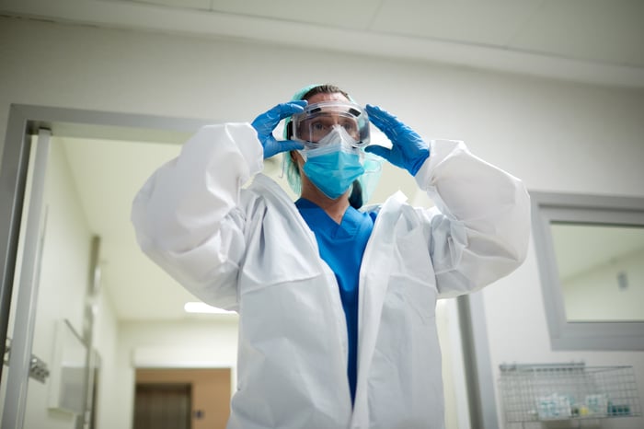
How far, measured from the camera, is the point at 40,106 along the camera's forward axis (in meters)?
2.16

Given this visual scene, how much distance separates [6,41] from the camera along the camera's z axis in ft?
7.36

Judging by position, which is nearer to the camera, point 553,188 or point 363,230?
point 363,230

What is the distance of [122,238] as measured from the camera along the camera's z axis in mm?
4621

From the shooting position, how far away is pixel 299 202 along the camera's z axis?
1540 millimetres

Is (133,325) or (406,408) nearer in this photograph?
(406,408)

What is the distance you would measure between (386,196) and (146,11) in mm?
1257

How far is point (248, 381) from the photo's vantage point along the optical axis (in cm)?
120

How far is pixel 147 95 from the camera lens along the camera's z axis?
229 centimetres

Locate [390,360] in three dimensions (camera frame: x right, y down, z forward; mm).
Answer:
(145, 308, 1223)

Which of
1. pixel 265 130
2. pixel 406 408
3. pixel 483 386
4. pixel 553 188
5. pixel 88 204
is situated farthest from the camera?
pixel 88 204

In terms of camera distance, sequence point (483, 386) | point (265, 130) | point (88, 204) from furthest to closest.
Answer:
point (88, 204), point (483, 386), point (265, 130)

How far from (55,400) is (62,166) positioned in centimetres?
125

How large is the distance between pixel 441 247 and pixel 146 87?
1434 millimetres

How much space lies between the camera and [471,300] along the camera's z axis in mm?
2293

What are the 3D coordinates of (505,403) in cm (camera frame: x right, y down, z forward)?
(69, 71, 218)

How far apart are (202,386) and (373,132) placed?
6071 millimetres

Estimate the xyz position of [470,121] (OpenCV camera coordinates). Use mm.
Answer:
(673, -423, 2625)

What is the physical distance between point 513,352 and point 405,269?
1.16 meters

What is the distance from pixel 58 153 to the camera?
3.13m

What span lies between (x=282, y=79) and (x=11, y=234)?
1.20 meters

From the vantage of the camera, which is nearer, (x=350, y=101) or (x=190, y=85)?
(x=350, y=101)

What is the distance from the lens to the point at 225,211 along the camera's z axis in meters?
1.23
